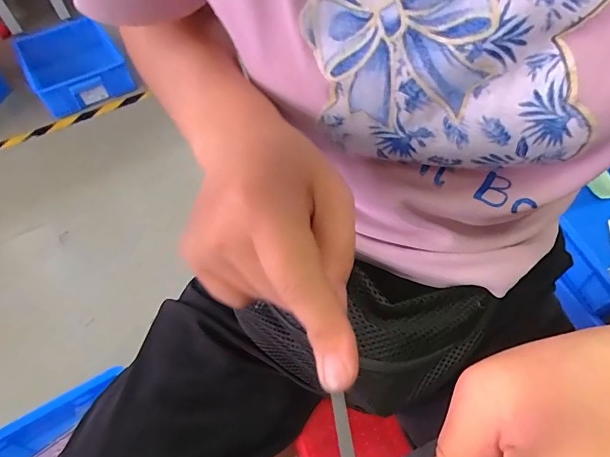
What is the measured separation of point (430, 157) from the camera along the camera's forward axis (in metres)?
0.236

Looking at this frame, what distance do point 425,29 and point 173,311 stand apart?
0.352 meters

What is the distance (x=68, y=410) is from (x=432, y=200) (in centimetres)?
72.0

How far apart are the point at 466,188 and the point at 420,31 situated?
0.110 meters

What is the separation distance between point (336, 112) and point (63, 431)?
2.512 feet

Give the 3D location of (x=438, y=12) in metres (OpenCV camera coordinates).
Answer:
(0.057, -0.090, 0.182)

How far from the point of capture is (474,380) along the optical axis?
12.4cm

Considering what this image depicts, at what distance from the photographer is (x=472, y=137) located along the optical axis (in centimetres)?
21.4

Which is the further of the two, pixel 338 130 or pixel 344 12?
pixel 338 130

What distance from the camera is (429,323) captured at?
0.293 m

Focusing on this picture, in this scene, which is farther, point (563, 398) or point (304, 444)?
point (304, 444)

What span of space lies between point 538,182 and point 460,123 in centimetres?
7.0

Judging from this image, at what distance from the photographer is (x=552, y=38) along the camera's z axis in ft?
0.579

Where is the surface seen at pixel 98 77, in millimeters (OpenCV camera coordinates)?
(-684, -500, 1531)

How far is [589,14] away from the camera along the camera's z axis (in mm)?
166

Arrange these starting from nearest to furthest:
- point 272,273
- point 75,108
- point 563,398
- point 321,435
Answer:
point 563,398, point 272,273, point 321,435, point 75,108

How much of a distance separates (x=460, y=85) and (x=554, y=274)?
23.5 centimetres

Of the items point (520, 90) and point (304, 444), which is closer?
point (520, 90)

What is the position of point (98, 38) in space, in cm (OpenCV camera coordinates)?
(-79.2, -73.1, 179.0)

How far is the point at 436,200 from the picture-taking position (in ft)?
0.875

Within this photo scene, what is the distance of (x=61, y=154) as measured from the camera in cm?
137.7

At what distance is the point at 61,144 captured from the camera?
1390 millimetres

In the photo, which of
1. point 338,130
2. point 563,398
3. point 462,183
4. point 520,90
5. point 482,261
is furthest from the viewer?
point 482,261
